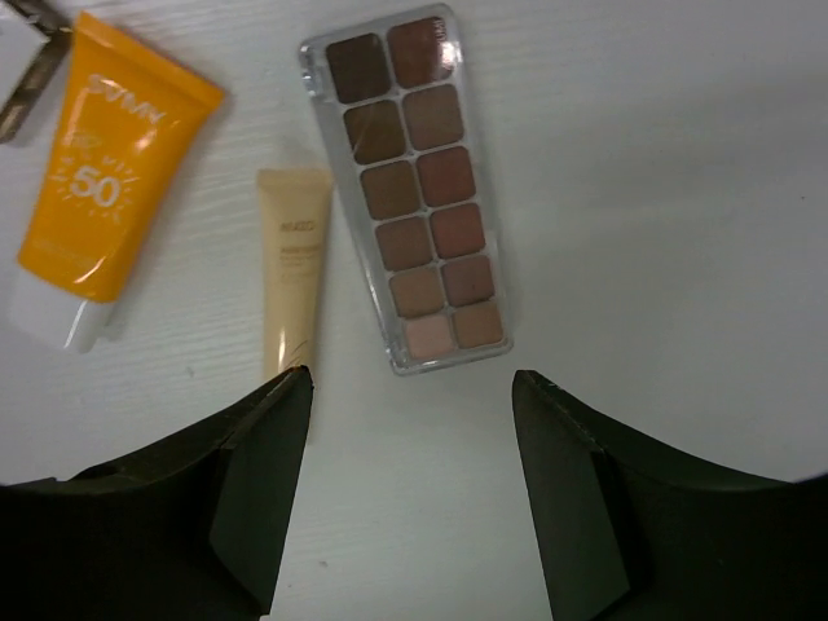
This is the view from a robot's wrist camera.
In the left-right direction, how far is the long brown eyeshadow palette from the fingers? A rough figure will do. Estimate: 1 millimetre left.
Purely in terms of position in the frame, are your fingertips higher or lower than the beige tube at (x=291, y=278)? The fingertips are lower in the frame.
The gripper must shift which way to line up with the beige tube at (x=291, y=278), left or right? I'm going with left.
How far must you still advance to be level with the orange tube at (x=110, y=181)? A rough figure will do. Roughly 59 millimetres.
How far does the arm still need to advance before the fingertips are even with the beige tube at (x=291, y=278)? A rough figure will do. 48 millimetres or so.
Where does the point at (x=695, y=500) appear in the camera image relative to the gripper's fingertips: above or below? The point at (x=695, y=500) appears below the gripper's fingertips in the camera image.
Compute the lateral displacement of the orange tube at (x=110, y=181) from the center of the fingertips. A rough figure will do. Around 100 millimetres left.
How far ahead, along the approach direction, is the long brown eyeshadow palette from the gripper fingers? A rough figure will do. 71 millimetres or so.
